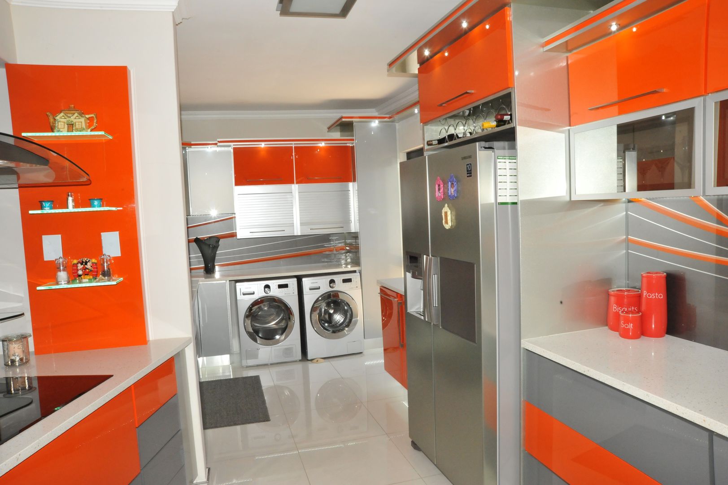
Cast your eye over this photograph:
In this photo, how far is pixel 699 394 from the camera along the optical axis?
61.0 inches

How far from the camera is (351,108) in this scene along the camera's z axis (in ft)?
18.7

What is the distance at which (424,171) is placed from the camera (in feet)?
8.80

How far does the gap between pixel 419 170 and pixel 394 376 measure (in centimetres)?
190

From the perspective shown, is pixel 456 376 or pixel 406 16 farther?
pixel 406 16

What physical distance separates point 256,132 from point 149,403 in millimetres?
4021

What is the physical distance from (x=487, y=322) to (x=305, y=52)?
2.37 m

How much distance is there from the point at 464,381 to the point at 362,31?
7.34 ft

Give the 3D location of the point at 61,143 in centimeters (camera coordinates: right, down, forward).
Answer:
(-150, -49, 242)

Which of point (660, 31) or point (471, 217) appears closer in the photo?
point (660, 31)

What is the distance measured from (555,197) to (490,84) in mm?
600

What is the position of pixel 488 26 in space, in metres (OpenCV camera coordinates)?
(0.57, -0.98, 2.21)

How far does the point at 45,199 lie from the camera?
94.8 inches

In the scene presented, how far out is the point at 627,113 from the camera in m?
1.92

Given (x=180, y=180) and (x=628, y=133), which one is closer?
(x=628, y=133)

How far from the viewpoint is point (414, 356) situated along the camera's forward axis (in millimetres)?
3008

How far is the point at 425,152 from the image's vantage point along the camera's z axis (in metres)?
2.93

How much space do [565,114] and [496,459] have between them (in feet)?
5.32

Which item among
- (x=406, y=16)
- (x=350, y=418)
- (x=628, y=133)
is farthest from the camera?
(x=350, y=418)

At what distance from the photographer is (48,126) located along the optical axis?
2416 millimetres

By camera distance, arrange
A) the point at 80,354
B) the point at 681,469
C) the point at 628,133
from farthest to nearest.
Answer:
the point at 80,354
the point at 628,133
the point at 681,469

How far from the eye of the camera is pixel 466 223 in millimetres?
2289

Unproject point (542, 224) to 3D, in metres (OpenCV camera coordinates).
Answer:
(0.81, -0.08, 2.21)
